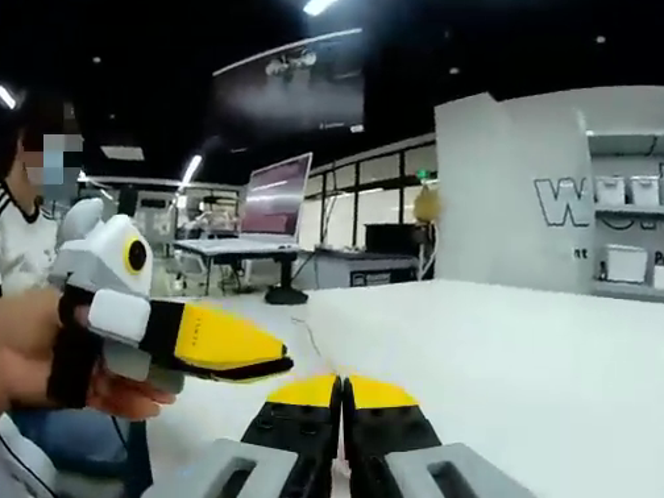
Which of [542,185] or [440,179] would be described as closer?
[542,185]

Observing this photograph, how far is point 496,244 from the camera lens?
7.986ft

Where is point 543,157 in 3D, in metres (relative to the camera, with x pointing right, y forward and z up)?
(2.050, 2.022, 0.887)

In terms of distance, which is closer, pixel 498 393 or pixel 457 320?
pixel 498 393

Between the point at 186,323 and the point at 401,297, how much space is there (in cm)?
71.9

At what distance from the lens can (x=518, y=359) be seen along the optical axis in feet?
0.983

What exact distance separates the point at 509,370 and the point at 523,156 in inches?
108.84

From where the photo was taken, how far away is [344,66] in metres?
0.646

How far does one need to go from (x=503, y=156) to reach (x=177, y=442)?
10.097ft

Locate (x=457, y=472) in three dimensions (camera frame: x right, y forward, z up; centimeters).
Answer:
(3.0, 4.5, -5.3)

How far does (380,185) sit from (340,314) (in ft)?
13.048

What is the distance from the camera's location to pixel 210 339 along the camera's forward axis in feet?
0.370

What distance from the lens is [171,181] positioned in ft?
16.266

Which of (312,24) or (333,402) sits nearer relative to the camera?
(333,402)

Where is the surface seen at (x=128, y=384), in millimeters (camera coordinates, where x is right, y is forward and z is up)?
(-133, 130, -89)

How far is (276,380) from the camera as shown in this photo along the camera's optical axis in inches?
10.63

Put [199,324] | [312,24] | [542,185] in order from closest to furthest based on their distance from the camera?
[199,324] < [312,24] < [542,185]

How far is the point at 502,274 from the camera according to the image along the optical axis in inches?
92.83

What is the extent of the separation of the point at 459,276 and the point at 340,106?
2512 mm

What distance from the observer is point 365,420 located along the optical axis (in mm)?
74

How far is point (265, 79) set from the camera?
75.0cm

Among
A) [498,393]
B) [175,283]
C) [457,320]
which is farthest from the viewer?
[175,283]

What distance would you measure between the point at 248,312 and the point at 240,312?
1.7 cm
